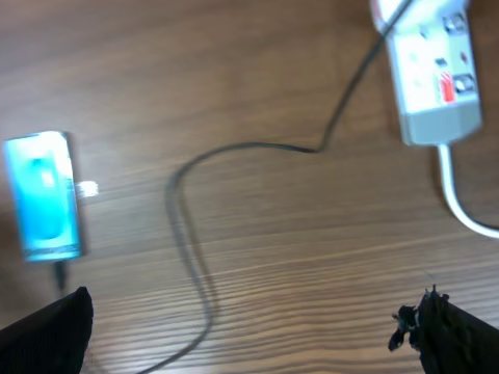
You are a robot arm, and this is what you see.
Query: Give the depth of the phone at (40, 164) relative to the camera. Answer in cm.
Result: 37.8 centimetres, roughly.
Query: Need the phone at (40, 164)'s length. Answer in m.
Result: Looks like 0.146 metres.
